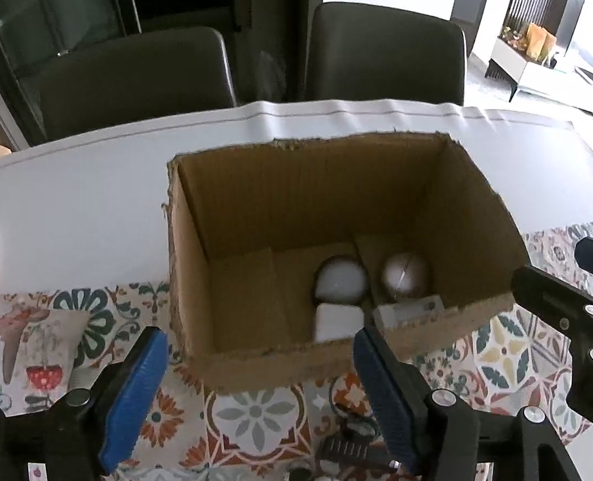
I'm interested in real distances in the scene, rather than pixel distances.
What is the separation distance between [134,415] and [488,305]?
195 mm

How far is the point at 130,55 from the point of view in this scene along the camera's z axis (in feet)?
1.477

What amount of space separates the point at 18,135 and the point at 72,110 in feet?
4.206

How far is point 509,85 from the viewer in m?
2.044

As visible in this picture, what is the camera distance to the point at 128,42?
442 mm

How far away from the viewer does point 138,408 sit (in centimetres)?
8.1

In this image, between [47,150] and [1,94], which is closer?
[47,150]

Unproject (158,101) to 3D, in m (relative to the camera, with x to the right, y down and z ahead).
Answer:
(-0.229, -0.238, 0.500)

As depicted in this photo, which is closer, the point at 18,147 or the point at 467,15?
the point at 18,147

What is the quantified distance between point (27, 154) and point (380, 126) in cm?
60.9

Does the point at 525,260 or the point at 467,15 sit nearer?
the point at 525,260

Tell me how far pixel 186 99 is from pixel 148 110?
68 millimetres

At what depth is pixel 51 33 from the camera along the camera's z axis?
930 millimetres

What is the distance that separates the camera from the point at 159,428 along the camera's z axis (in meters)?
0.252

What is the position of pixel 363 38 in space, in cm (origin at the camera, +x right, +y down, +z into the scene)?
(15.3, -42.7, 61.2)

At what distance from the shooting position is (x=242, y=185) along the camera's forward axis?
0.852 ft

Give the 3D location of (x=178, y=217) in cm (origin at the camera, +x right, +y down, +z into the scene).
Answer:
(-7.6, -1.5, 20.8)

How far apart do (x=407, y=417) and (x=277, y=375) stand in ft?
0.521

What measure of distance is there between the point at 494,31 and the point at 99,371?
3.074 m

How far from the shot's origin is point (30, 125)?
1240mm

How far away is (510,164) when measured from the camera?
48.6cm

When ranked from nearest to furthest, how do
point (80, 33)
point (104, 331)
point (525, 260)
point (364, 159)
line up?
point (525, 260) → point (364, 159) → point (104, 331) → point (80, 33)

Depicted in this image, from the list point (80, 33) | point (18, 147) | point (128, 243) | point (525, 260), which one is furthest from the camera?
point (18, 147)
